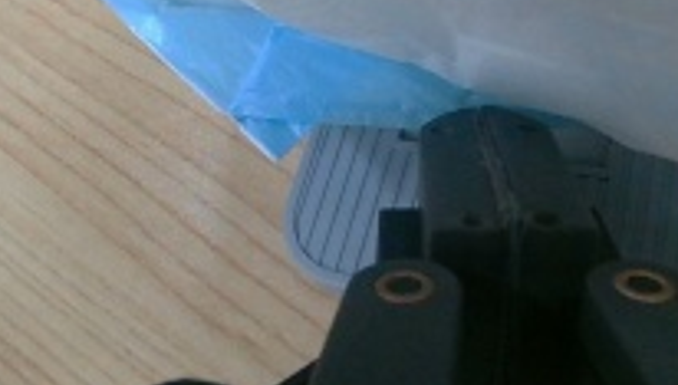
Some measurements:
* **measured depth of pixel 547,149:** 8.8 cm
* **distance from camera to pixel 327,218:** 11.4 cm
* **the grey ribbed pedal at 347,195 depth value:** 11.2 cm
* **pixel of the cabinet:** Not found
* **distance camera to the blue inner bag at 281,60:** 10.2 cm
